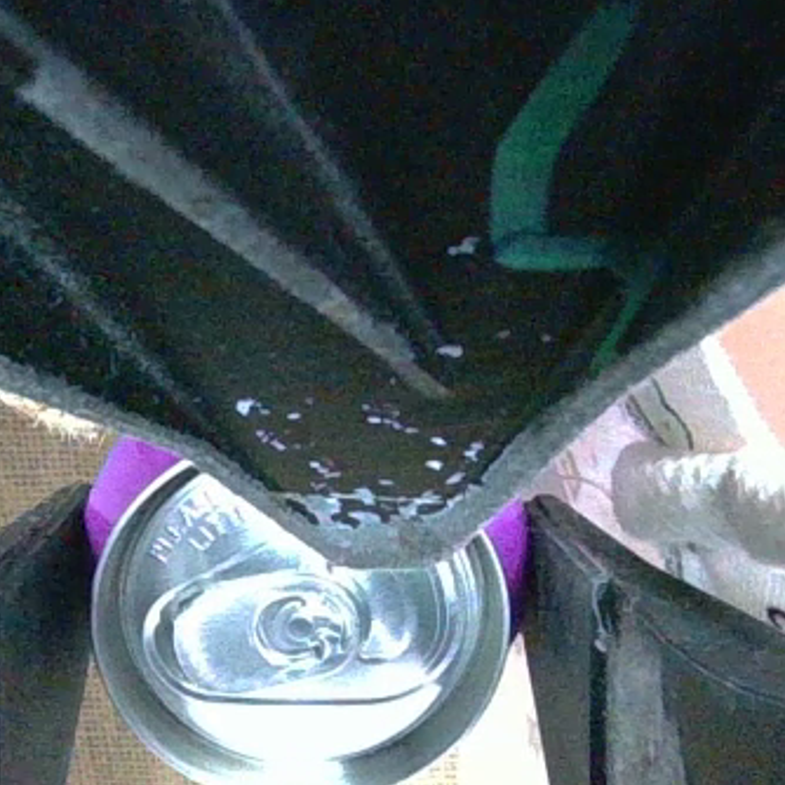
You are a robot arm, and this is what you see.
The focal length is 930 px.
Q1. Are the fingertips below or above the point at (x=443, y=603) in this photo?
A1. Above.

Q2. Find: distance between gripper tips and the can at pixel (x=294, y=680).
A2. 4 cm.

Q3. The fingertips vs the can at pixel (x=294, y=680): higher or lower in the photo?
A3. Higher.

